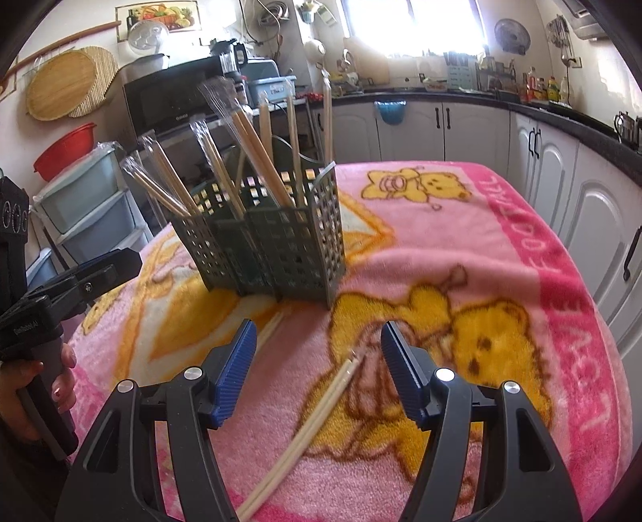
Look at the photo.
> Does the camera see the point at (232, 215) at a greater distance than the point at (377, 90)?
No.
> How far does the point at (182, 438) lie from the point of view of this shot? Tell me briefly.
About 1.8 inches.
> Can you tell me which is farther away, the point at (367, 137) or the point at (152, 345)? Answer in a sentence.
The point at (367, 137) is further away.
